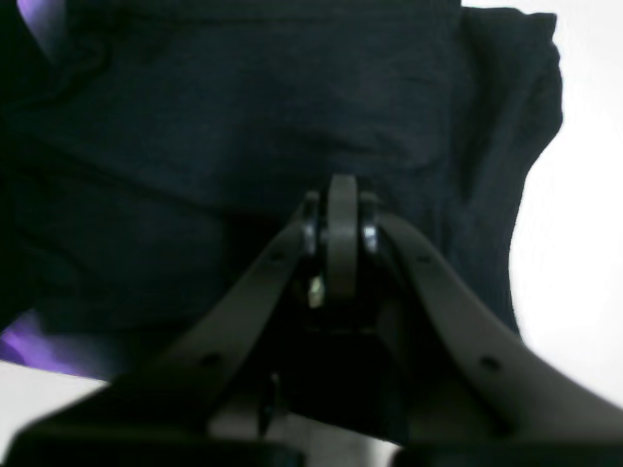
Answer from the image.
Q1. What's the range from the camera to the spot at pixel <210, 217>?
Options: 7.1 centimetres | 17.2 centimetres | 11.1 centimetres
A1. 17.2 centimetres

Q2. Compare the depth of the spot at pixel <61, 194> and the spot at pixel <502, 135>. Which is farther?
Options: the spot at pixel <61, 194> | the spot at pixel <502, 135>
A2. the spot at pixel <61, 194>

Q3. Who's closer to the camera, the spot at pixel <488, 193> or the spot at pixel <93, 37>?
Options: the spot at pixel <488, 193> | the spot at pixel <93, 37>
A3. the spot at pixel <488, 193>

